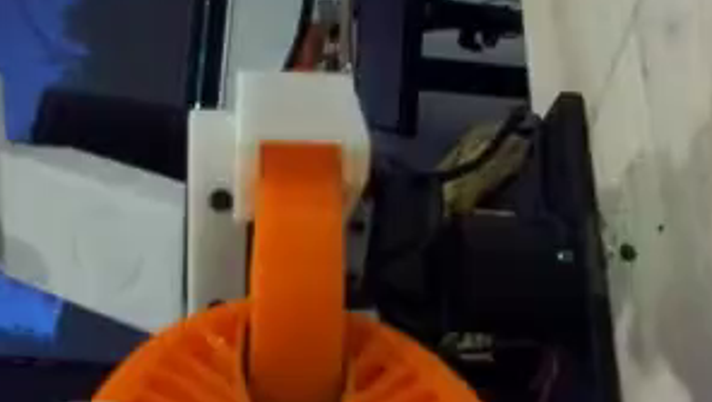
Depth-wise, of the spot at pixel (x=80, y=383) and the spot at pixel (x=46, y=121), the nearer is the spot at pixel (x=46, y=121).
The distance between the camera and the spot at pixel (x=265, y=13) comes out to 90.4 inches.
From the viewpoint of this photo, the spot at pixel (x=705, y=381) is 13.5 inches away.
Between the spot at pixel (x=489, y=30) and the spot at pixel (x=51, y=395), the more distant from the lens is the spot at pixel (x=51, y=395).
